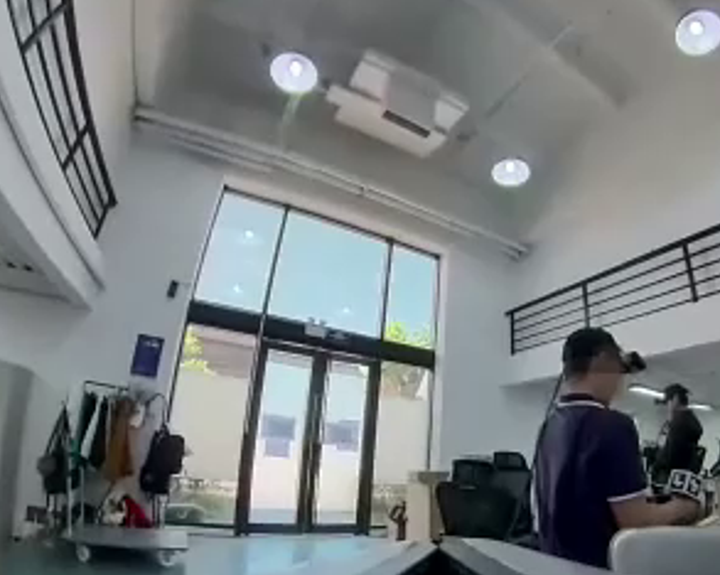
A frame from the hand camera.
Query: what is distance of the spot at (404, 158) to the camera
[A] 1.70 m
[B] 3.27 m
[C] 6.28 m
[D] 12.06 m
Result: C
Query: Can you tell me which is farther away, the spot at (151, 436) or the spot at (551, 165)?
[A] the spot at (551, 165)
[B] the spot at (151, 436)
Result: A
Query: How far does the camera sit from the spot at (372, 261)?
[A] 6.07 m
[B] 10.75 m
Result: A
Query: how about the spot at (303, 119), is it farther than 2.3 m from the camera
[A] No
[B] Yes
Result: B
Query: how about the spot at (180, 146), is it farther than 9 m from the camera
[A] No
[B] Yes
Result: A
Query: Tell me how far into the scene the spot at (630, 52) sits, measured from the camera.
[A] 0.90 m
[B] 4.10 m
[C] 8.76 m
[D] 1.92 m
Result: B
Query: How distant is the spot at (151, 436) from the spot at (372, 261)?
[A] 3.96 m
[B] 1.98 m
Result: A
